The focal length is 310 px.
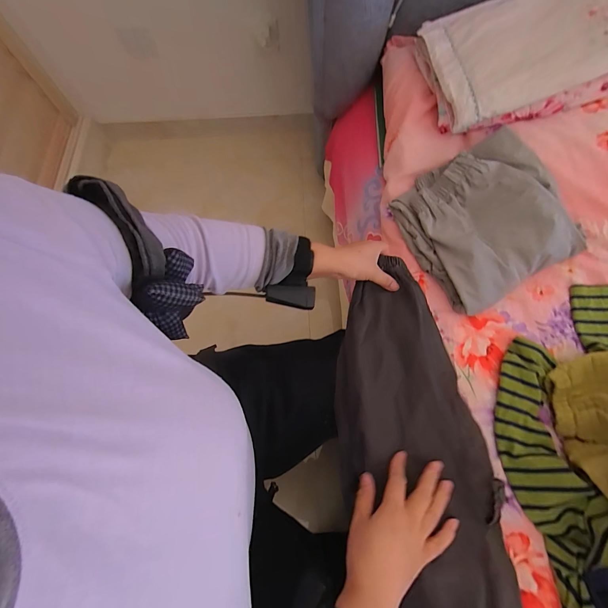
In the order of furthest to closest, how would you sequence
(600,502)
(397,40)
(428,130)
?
(397,40) > (428,130) > (600,502)

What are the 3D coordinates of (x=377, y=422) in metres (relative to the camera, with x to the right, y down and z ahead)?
(0.101, 0.164, 0.430)

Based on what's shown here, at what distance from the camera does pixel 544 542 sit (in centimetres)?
40.4

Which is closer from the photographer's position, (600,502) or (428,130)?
(600,502)

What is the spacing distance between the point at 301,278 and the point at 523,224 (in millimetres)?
365

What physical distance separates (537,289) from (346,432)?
401mm

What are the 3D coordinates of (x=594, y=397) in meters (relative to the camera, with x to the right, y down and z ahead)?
(0.404, 0.129, 0.432)

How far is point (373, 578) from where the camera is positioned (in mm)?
302

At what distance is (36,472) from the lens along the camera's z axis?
14.1 centimetres

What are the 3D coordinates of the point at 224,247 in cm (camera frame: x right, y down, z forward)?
(-10.1, -7.1, 39.5)

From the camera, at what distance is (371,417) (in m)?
0.43

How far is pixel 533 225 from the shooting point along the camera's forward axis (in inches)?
19.03

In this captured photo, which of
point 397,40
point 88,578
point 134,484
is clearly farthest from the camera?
point 397,40

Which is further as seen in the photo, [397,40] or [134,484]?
[397,40]

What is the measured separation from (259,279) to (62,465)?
29.4 centimetres

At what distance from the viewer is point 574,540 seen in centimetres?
40.1

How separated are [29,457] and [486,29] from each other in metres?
0.80

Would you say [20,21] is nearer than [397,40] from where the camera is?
No

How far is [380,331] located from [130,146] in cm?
141.4

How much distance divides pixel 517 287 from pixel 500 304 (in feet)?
0.15

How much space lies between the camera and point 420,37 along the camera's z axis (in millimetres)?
591

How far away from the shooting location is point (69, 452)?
0.15 metres

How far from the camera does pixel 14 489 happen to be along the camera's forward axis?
13.4 cm
